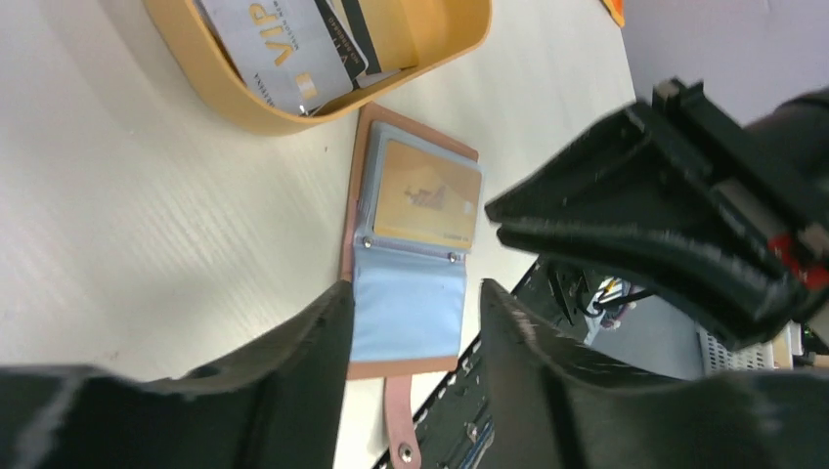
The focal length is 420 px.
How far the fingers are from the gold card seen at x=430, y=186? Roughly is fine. 12 centimetres.
